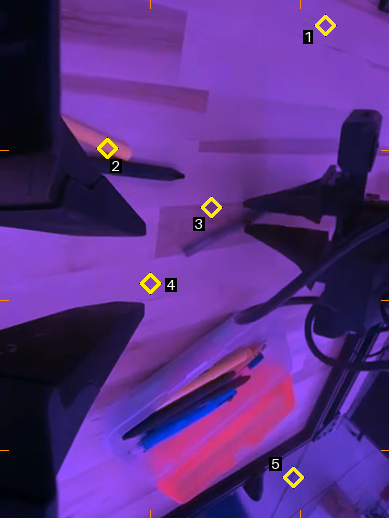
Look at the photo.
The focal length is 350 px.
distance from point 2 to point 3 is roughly eleven centimetres
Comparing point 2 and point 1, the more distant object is point 1.
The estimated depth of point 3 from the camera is thirty centimetres.
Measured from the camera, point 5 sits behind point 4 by three hundred fifty centimetres.
